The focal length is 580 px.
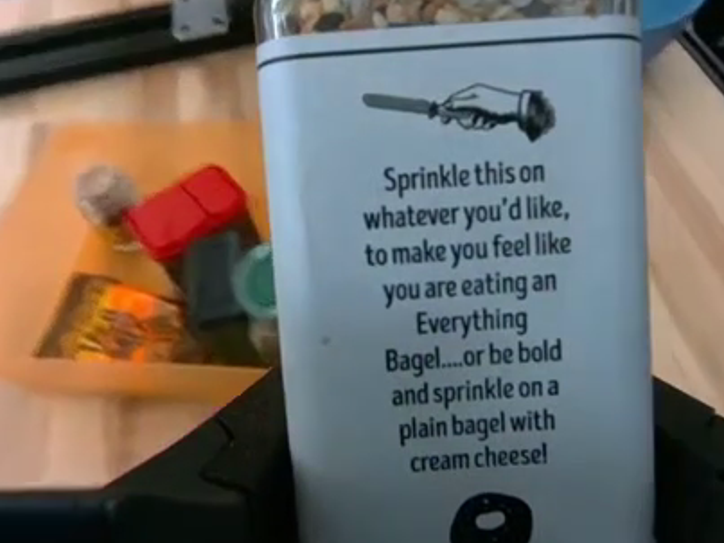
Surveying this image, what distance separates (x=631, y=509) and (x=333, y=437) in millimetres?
35

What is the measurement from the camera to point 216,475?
0.202 feet

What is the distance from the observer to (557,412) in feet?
0.207

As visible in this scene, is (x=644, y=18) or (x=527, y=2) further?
(x=644, y=18)

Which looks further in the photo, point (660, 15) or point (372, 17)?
point (660, 15)

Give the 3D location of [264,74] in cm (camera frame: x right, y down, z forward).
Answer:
(-1.1, -2.2, 6.4)

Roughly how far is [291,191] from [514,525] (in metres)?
0.044

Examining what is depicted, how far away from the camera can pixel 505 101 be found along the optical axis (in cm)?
6.1

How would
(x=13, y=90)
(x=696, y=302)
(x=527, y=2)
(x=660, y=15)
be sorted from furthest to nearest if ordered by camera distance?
(x=13, y=90)
(x=660, y=15)
(x=696, y=302)
(x=527, y=2)

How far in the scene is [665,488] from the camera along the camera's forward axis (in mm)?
67

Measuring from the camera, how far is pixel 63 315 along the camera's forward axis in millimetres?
399

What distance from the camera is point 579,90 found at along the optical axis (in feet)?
0.198

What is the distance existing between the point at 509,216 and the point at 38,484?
37.9 centimetres

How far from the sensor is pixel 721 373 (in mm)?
340

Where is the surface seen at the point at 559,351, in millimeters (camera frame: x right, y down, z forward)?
(22, 9, 63)

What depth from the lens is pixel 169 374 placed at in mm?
319

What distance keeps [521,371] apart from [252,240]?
29.3 cm
